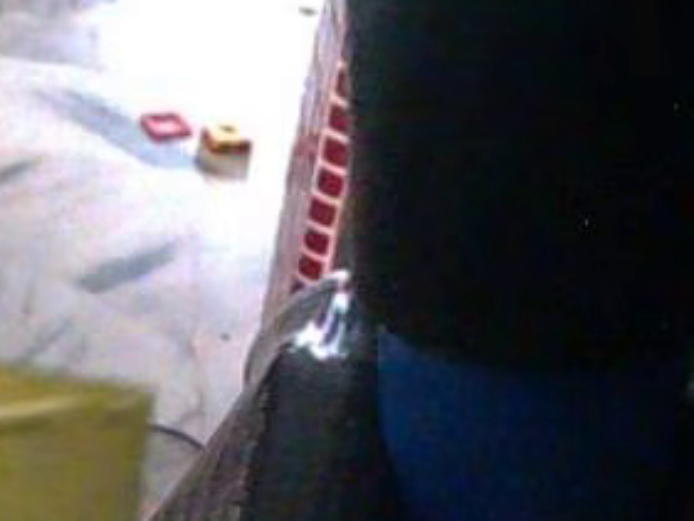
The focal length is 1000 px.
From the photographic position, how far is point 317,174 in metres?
0.518

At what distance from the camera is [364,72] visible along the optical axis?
0.060 m

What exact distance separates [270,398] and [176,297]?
124.5cm

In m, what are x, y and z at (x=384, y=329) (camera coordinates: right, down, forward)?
(0.002, 0.004, 0.063)

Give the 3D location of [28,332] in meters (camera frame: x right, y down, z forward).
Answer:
(-0.373, 0.085, 1.203)

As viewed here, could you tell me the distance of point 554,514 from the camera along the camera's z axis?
6.4cm

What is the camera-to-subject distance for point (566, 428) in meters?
0.061

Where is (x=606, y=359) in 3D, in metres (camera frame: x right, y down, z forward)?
(0.015, 0.006, 0.059)

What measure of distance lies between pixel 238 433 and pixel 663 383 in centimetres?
2.8

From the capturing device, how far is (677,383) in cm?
6.3

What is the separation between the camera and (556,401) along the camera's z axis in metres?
0.060

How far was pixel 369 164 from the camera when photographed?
0.199 ft

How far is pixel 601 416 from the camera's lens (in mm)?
61

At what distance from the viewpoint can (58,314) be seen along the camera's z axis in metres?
1.234
